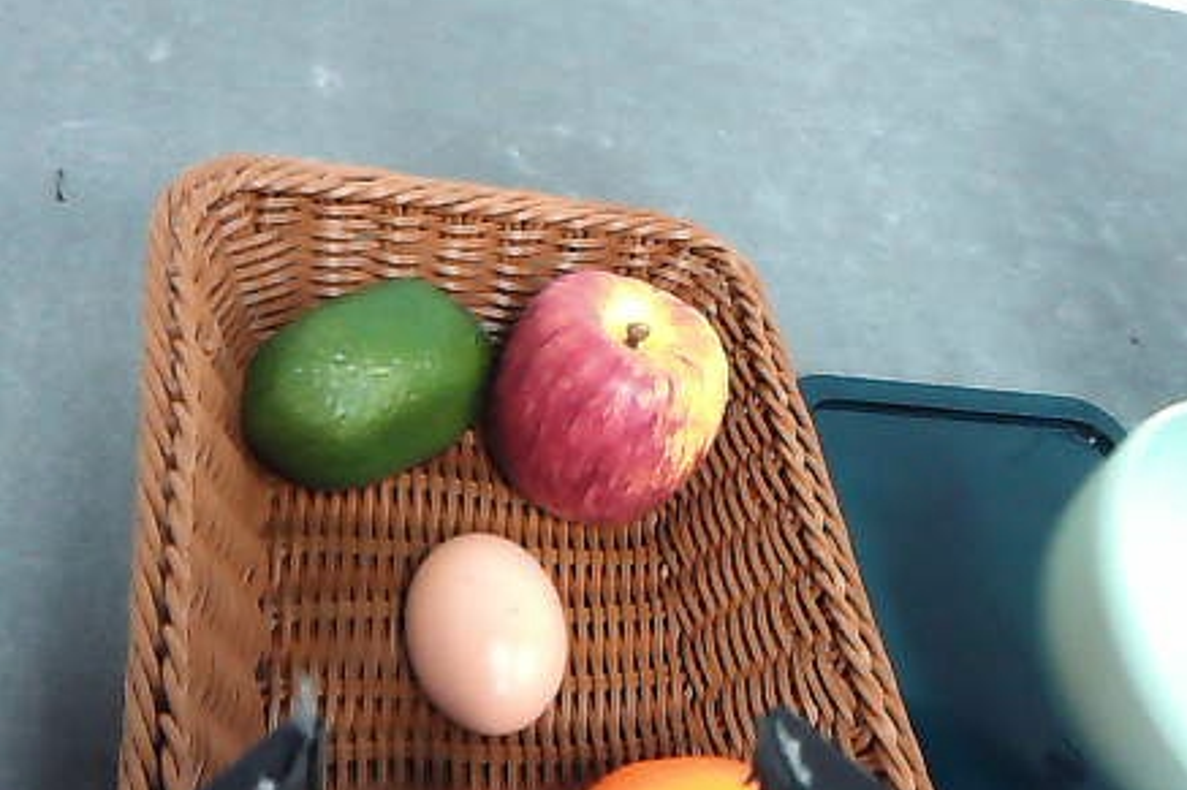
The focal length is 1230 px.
The egg or the apple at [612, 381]: which is more compact in the real world?
The egg
in the image, relative to the apple, is the green fruit at [365, 386] left or right?
Left
Which way, left or right, should the basket at [715, 612] be dragged across the image to reach the green fruit at [365, 386]?
Left
